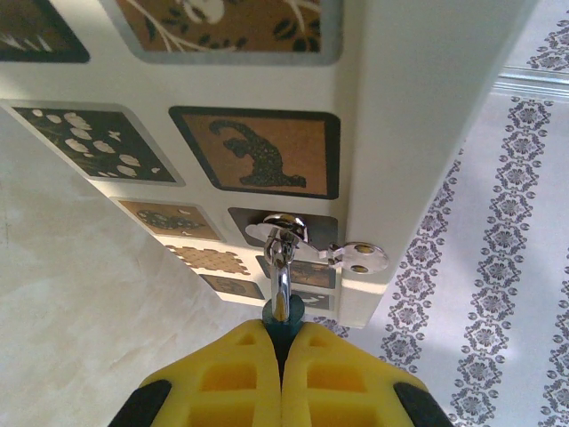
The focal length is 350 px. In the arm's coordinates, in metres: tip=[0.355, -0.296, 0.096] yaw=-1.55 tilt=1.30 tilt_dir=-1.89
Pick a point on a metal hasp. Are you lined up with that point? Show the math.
Metal hasp: pixel (363, 258)
Where the gripper would land, going straight down: (42, 273)
Error right in the image ~ 0.025 m
Error up in the image ~ 0.012 m
Image right, in the arm's axes = (cos(yaw), sin(yaw)) = (cos(-1.55), sin(-1.55)) = (0.021, -1.000)
Image up, in the arm's axes = (-sin(yaw), cos(yaw)) = (1.000, 0.021)
Move = error right * image right + error up * image up = 0.025 * (0.021, -1.000) + 0.012 * (1.000, 0.021) = (0.013, -0.025) m
New position = tip + move = (0.355, -0.296) + (0.013, -0.025) = (0.368, -0.321) m
Length of the move = sqrt(0.013**2 + (-0.025)**2) = 0.028 m
Lined up (within 0.02 m)? 0.028 >= 0.02, so no
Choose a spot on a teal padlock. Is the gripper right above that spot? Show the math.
Teal padlock: pixel (282, 330)
Where the gripper would land, going straight down: (42, 273)
Error right in the image ~ -0.002 m
Error up in the image ~ 0.011 m, after correcting for the viewing angle (in raw pixels, the point is below the landing spot)
Image right, in the arm's axes = (cos(yaw), sin(yaw)) = (cos(-1.55), sin(-1.55)) = (0.021, -1.000)
Image up, in the arm's axes = (-sin(yaw), cos(yaw)) = (1.000, 0.021)
Move = error right * image right + error up * image up = -0.002 * (0.021, -1.000) + 0.011 * (1.000, 0.021) = (0.011, 0.002) m
New position = tip + move = (0.355, -0.296) + (0.011, 0.002) = (0.366, -0.294) m
Length of the move = sqrt(0.011**2 + 0.002**2) = 0.011 m
Lined up (within 0.02 m)? 0.011 < 0.02, so yes
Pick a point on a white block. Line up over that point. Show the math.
White block: pixel (427, 133)
Where the gripper would land, going straight down: (42, 273)
Error right in the image ~ 0.010 m
Error up in the image ~ 0.062 m
Image right, in the arm's axes = (cos(yaw), sin(yaw)) = (cos(-1.55), sin(-1.55)) = (0.021, -1.000)
Image up, in the arm's axes = (-sin(yaw), cos(yaw)) = (1.000, 0.021)
Move = error right * image right + error up * image up = 0.010 * (0.021, -1.000) + 0.062 * (1.000, 0.021) = (0.062, -0.009) m
New position = tip + move = (0.355, -0.296) + (0.062, -0.009) = (0.417, -0.305) m
Length of the move = sqrt(0.062**2 + (-0.009)**2) = 0.063 m
Already lined up (within 0.02 m)? 0.063 >= 0.02, so no
